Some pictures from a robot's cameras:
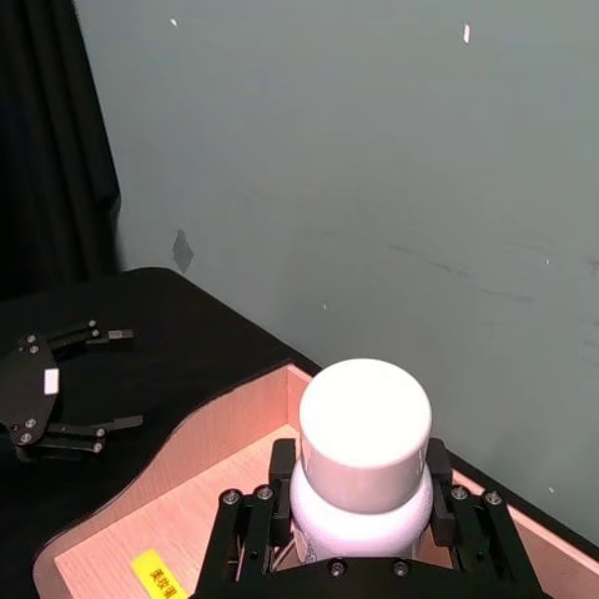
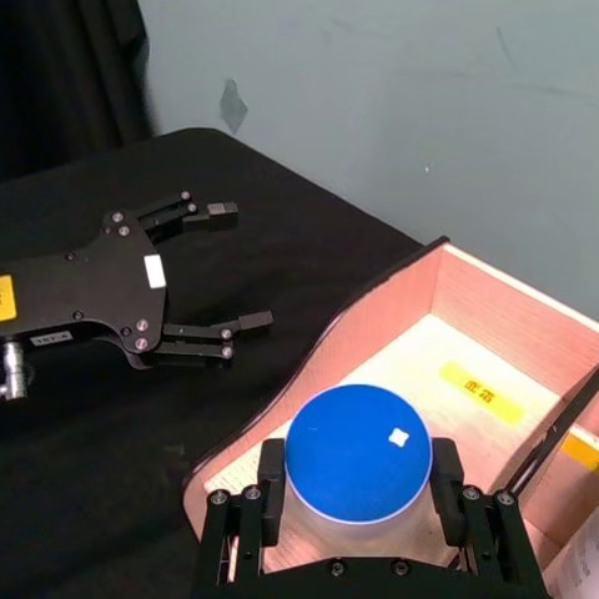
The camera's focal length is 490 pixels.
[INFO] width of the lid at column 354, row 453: 4.6cm
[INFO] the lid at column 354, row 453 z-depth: 15.5cm
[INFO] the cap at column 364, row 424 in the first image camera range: 12.1cm
